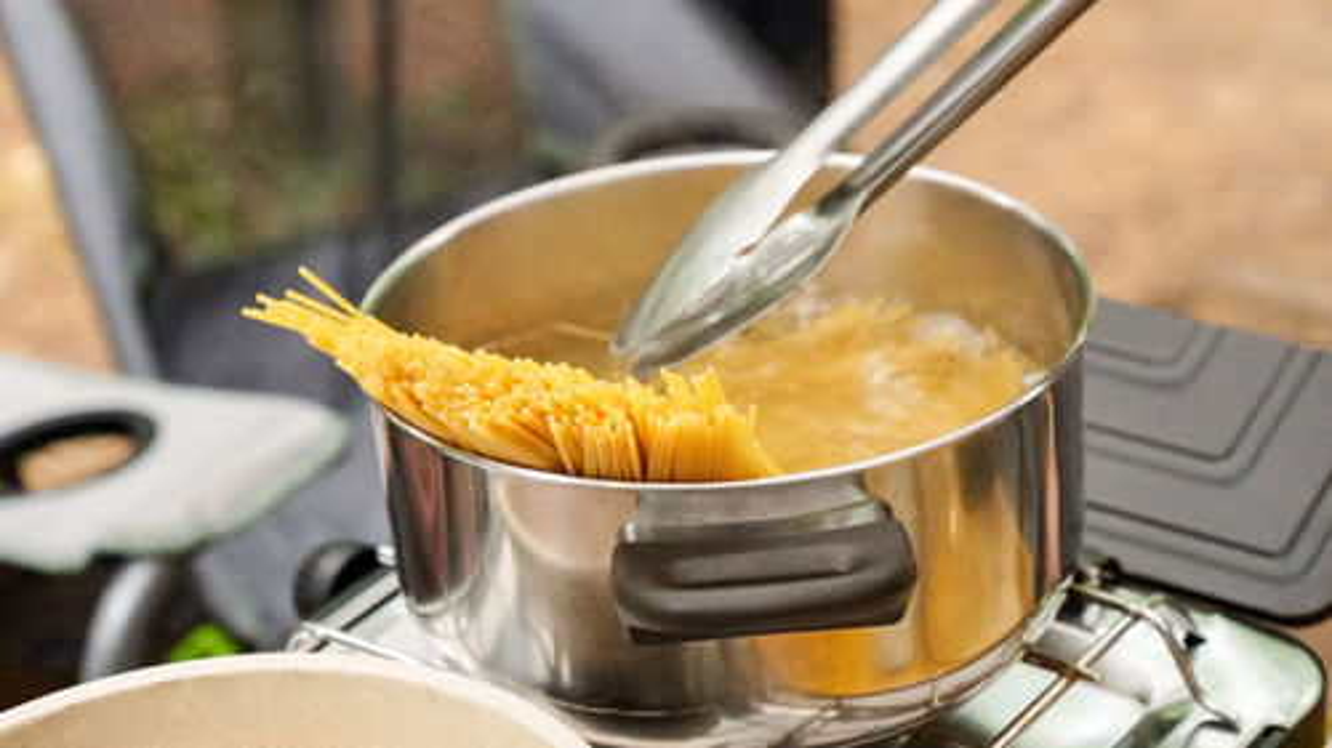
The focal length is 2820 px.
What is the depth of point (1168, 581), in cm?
83.7
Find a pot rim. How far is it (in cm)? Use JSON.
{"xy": [739, 161], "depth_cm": 86.5}
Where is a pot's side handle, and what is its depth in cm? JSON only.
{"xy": [763, 578], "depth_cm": 69.3}
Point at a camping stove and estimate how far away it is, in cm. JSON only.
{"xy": [1032, 696], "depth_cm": 80.0}
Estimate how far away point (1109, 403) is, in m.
0.906
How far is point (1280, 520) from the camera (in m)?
0.850
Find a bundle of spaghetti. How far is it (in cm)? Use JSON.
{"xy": [531, 403], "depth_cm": 72.0}
